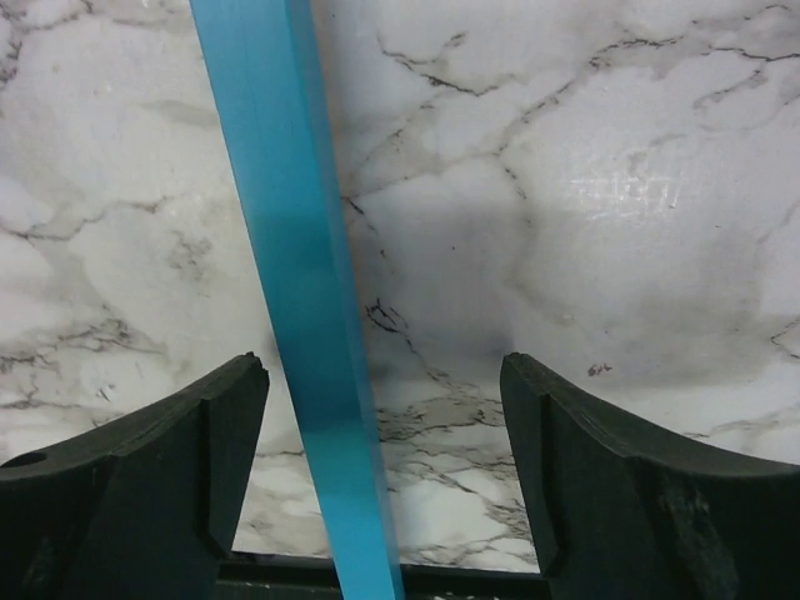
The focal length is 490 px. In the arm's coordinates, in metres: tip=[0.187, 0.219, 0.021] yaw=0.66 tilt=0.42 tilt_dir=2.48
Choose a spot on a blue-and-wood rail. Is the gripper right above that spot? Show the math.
Blue-and-wood rail: at (259, 43)
Going straight down, the gripper lands at: (387, 351)
Gap right in the picture ≈ -0.020 m
Gap up in the picture ≈ 0.087 m
Picture right, in the arm's axes = (cos(yaw), sin(yaw)) = (cos(0.66), sin(0.66)) = (0.790, 0.613)
Picture up, in the arm's axes = (-sin(yaw), cos(yaw)) = (-0.613, 0.790)
Move = gap right · picture right + gap up · picture up = -0.020 · (0.790, 0.613) + 0.087 · (-0.613, 0.790) = (-0.069, 0.056) m
New position = tip + move = (0.187, 0.219) + (-0.069, 0.056) = (0.118, 0.275) m
Length of the move = √((-0.069)² + 0.056²) = 0.089 m
Lined up (within 0.02 m)? 0.089 ≥ 0.02, so no
